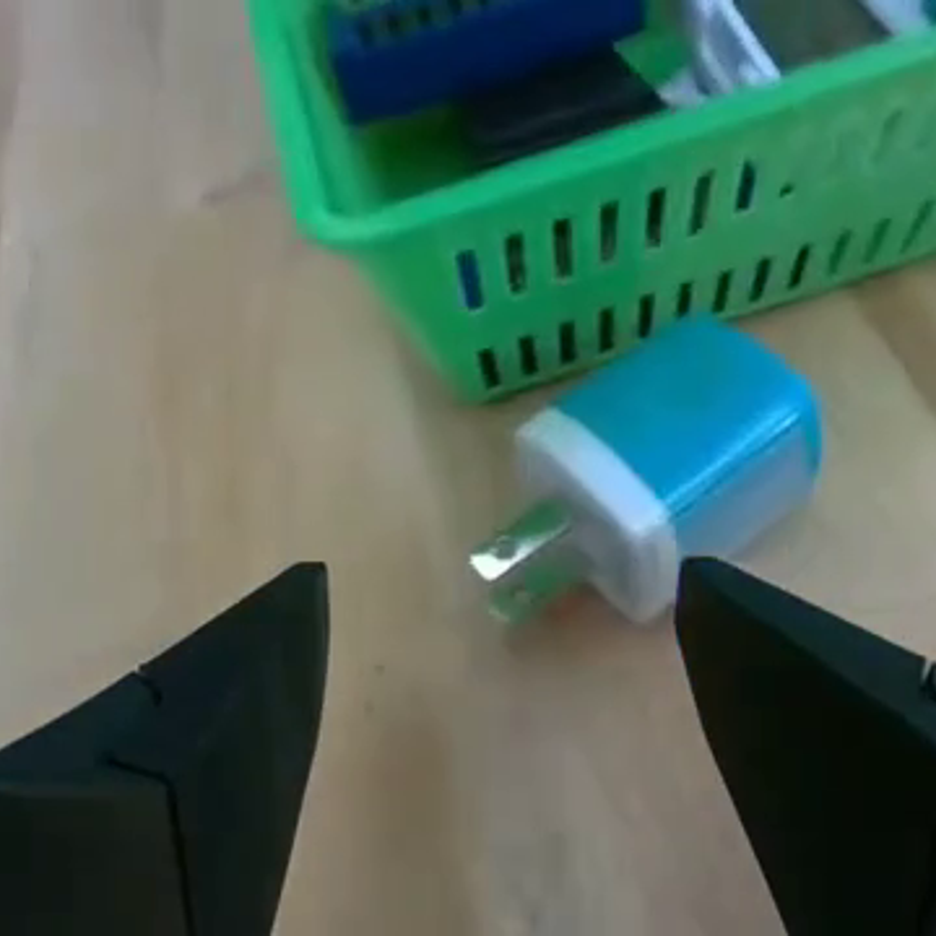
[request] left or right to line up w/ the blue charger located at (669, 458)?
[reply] Right
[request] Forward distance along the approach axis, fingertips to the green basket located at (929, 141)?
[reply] Approximately 1.4 inches
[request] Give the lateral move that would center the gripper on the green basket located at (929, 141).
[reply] Right by 2.4 inches
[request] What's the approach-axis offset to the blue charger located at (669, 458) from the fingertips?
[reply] Approximately 0.3 inches
